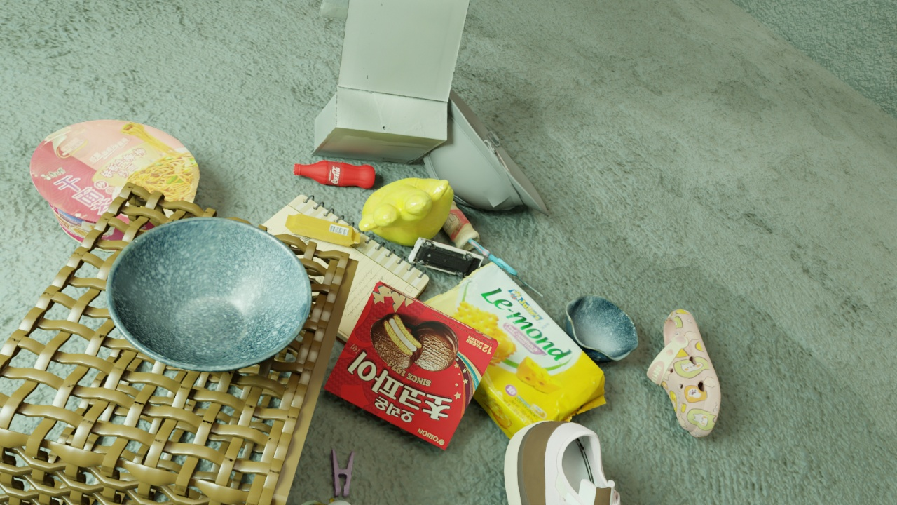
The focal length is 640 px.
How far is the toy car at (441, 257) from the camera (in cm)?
90.8
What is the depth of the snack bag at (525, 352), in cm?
82.2
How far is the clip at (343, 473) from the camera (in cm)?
67.9
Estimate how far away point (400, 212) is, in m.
0.83
